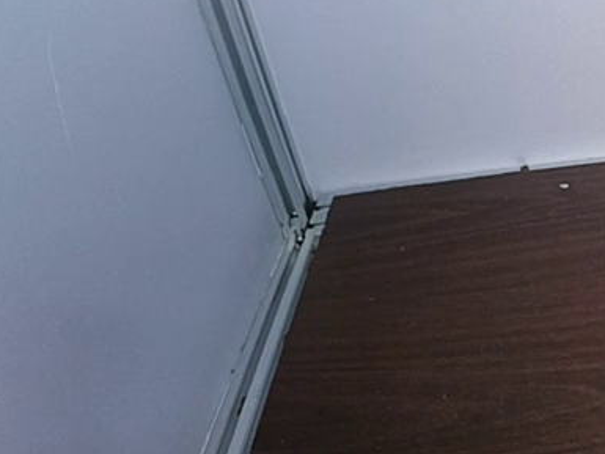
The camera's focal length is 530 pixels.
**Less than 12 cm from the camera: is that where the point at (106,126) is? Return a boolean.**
false

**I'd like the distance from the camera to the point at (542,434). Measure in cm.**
22.4 cm

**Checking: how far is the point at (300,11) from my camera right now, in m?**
0.434 m

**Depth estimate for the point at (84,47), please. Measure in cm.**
28.2 cm

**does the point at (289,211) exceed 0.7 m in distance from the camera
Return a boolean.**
false

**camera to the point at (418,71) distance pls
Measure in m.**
0.437 m

